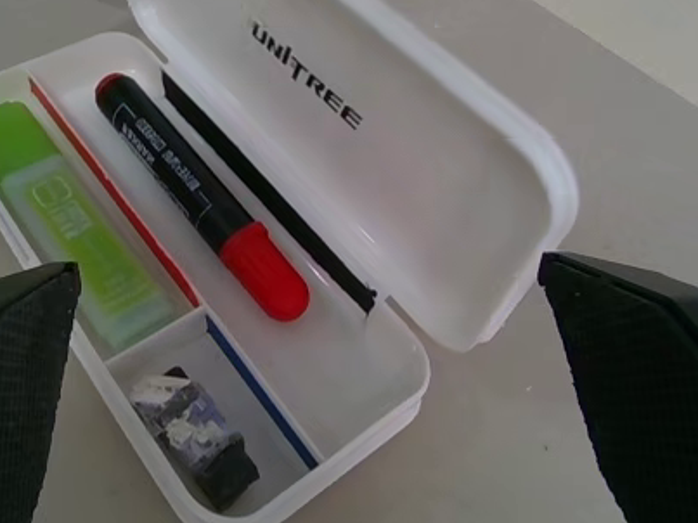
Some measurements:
Ignore everything else; how wide is the red marker? Measure in millimeters.
About 18 mm
Tell me how far into the scene the case @ [439, 151] sits, measured from the camera. Measure in millimeters.
About 187 mm
Checking: how far is the green highlighter from my camera right now? Measure in millimeters.
About 242 mm
